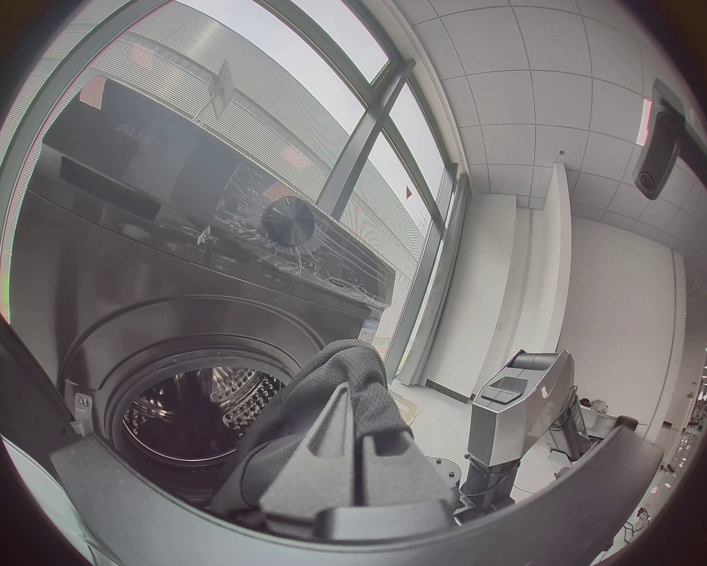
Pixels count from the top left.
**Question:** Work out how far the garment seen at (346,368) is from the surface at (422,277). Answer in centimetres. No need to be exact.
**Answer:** 211

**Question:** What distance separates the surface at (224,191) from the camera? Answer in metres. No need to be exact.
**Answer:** 0.15

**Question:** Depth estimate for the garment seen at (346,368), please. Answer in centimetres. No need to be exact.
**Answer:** 9

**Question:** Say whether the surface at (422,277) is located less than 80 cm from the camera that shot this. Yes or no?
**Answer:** no

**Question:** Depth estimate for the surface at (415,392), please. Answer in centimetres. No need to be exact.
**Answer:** 184

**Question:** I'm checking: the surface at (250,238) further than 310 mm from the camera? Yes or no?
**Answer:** no

